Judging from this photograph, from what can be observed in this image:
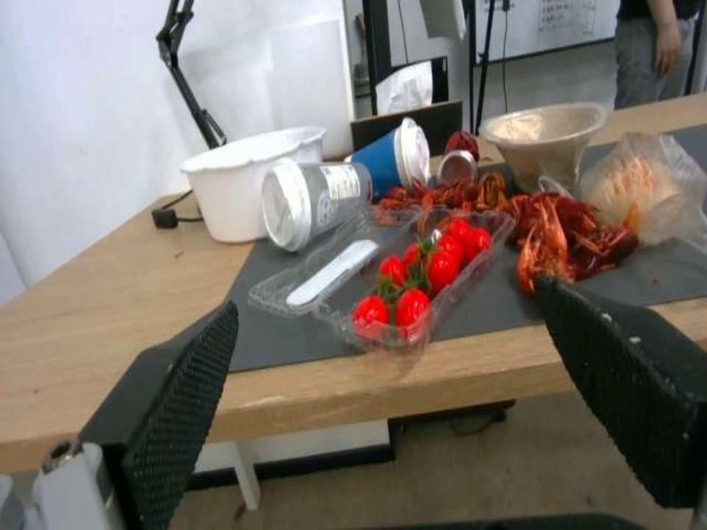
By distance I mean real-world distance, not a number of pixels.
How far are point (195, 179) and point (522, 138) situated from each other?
0.475 metres

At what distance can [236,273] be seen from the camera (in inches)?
16.92

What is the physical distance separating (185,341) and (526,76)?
317.8cm

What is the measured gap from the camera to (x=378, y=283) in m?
0.310

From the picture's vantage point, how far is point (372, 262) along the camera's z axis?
34.1 centimetres

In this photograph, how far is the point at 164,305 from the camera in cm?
39.2

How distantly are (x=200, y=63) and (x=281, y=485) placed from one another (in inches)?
35.90

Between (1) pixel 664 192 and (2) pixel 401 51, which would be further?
(2) pixel 401 51

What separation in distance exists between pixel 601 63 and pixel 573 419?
2.506 meters

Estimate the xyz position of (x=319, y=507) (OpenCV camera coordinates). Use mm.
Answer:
(-112, 513, 1043)

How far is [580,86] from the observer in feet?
9.102

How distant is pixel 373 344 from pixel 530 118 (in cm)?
45.0

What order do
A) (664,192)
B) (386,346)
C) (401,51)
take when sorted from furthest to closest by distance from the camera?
1. (401,51)
2. (664,192)
3. (386,346)

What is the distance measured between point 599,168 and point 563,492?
88.4cm

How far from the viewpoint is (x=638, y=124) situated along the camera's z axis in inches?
25.65

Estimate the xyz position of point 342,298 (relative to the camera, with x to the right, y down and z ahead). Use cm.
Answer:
(-1.3, 1.7, 30.9)

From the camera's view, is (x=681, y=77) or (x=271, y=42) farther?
(x=681, y=77)

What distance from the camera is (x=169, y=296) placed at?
1.348ft

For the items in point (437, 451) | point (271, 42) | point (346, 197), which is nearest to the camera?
point (346, 197)

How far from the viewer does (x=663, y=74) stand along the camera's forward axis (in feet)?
5.113

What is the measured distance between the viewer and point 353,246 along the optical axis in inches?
16.50

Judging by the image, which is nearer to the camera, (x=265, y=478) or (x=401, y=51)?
(x=265, y=478)

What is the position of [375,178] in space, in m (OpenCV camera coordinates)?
(0.027, -0.104, 0.526)
